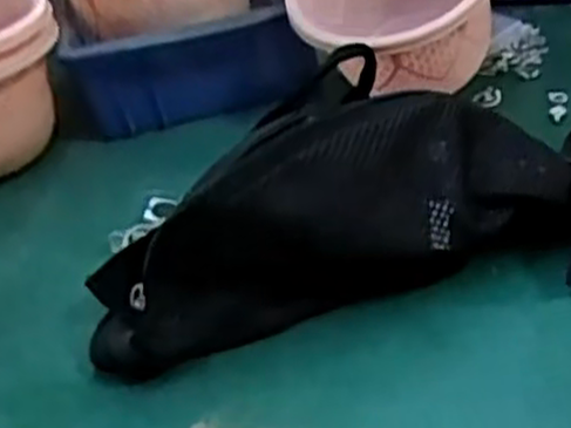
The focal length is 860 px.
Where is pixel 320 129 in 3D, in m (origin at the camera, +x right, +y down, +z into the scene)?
(0.019, -0.040, 0.422)

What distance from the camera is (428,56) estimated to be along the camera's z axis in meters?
0.57

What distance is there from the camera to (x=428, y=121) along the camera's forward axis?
435mm

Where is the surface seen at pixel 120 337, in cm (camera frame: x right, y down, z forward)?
(-7.6, 6.1, 45.7)

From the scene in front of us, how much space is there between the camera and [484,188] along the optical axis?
1.442 ft

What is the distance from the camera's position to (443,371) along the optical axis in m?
0.41

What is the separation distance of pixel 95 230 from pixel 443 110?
9.88 inches

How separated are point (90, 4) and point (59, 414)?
0.36 m

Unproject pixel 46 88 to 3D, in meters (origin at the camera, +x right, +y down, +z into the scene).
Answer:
(-0.153, -0.084, 0.662)

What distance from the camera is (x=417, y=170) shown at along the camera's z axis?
1.428ft

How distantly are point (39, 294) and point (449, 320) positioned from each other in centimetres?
24.3

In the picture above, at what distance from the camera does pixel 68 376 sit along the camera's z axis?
0.47m

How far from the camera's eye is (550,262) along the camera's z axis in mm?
447

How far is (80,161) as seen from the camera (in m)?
0.68

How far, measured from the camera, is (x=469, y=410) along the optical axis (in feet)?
1.27
